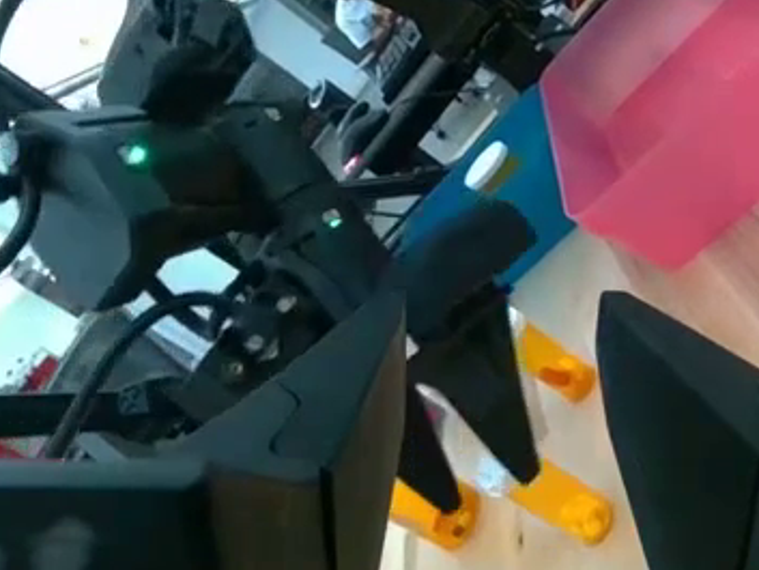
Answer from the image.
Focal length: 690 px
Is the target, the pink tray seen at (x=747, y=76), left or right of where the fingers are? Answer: right
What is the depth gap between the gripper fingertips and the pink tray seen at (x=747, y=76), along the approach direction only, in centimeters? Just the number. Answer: 24.2
